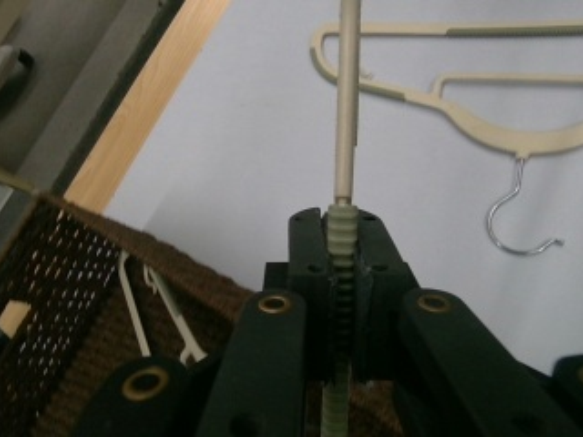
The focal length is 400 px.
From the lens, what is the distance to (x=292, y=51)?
1.389ft

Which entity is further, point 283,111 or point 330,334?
point 283,111

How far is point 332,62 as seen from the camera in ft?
1.319

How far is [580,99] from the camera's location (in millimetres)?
314

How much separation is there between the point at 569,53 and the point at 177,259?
365 millimetres

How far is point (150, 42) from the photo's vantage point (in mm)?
1477

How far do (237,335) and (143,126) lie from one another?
0.473 meters

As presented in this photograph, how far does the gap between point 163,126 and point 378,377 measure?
425 millimetres

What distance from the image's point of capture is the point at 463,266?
30.5 centimetres

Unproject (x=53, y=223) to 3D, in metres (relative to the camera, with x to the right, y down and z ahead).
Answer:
(-0.197, 0.004, 0.326)

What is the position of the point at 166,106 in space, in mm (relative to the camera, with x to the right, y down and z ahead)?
(-145, -130, 457)

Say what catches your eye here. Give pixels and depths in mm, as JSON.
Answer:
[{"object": "ridged bar", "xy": [339, 239], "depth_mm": 95}]

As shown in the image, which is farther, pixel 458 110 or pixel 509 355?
pixel 458 110

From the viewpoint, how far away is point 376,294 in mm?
81

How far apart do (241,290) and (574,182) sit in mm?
271

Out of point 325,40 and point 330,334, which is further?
point 325,40

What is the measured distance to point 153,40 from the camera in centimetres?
148.5

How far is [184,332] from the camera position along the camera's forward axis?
0.300 metres
